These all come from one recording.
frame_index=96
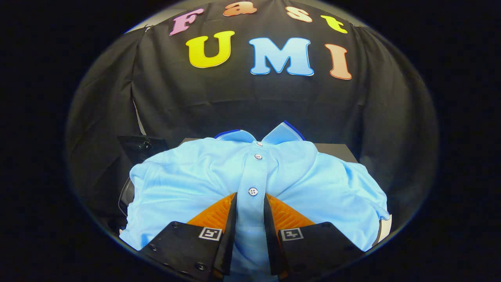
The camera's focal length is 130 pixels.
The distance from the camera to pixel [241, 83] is 660 millimetres.
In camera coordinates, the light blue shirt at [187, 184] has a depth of 135 millimetres.
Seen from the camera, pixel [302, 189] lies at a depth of 142 millimetres.
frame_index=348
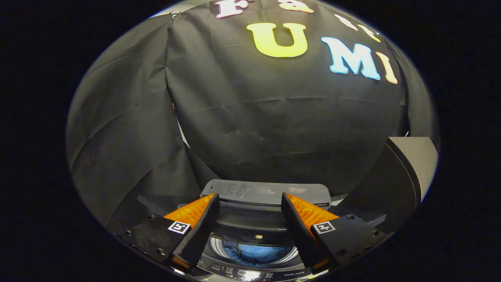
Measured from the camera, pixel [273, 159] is 816 millimetres away.
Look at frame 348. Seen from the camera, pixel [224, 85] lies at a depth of 571 millimetres.
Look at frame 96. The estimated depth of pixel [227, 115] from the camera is 779 millimetres.
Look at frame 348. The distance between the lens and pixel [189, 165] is 684 millimetres.
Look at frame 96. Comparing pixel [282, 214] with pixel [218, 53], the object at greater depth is pixel [218, 53].
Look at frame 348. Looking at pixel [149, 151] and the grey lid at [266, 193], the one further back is pixel [149, 151].
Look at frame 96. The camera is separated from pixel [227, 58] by 566 millimetres.
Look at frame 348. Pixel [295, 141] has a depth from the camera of 732 millimetres.
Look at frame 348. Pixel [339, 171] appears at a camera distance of 815 millimetres.
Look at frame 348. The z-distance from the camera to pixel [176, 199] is 615 millimetres.
